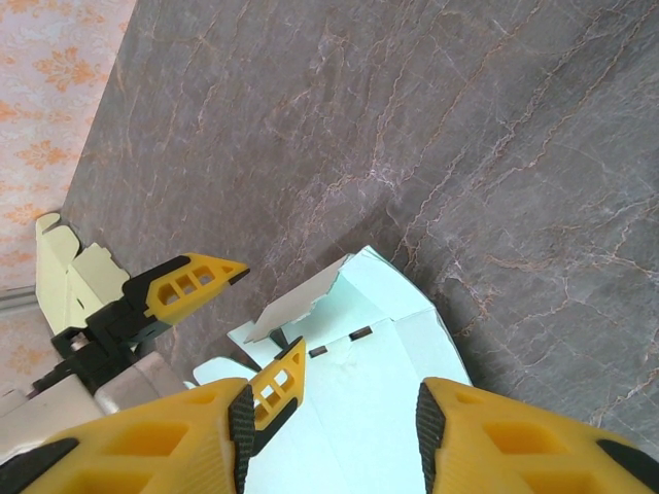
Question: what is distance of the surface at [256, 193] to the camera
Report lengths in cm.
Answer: Around 30.5 cm.

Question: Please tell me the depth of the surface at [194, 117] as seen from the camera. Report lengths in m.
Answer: Around 0.344 m.

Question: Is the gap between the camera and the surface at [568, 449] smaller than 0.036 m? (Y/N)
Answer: N.

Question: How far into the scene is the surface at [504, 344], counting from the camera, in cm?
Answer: Around 20.0 cm.

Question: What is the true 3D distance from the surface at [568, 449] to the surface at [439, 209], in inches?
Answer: Around 6.3 in.

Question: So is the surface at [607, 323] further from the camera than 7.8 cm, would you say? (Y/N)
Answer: Y.

